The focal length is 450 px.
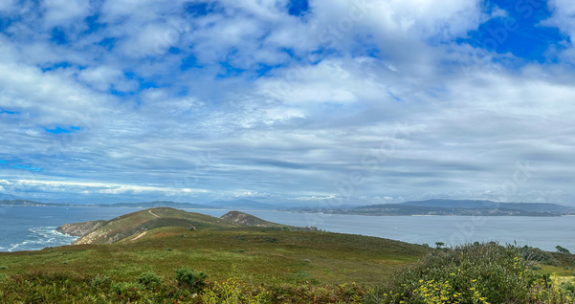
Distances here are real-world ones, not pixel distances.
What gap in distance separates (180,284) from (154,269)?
8961 mm

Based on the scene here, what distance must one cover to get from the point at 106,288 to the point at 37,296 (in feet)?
5.70

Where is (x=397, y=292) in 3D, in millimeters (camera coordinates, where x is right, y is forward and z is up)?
(2573, 11090, -3384)

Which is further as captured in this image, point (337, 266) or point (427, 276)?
point (337, 266)

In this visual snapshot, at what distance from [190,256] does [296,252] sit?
14.7 metres

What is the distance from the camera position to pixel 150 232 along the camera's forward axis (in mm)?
66732

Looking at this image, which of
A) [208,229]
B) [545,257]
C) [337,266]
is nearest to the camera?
[337,266]

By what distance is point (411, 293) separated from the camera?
10.6m

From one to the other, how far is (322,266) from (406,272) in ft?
66.8

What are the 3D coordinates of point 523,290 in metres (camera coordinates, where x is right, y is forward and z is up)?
(4.94, 10.04, -2.95)

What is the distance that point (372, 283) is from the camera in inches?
729

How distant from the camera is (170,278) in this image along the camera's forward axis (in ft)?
44.4

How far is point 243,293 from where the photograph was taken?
39.2ft

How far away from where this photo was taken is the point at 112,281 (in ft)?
42.1

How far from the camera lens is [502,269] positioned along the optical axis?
10463 mm

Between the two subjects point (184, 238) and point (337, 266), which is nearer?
point (337, 266)

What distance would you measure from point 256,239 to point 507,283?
148ft

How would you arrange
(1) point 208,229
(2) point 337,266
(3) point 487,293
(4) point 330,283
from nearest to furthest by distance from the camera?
(3) point 487,293 < (4) point 330,283 < (2) point 337,266 < (1) point 208,229

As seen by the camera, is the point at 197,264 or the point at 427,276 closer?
the point at 427,276

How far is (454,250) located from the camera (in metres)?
12.9

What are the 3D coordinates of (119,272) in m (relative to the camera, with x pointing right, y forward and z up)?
(-6.26, 16.26, -4.53)

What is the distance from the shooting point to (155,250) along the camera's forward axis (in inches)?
1334

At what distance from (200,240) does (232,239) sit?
13.4 feet
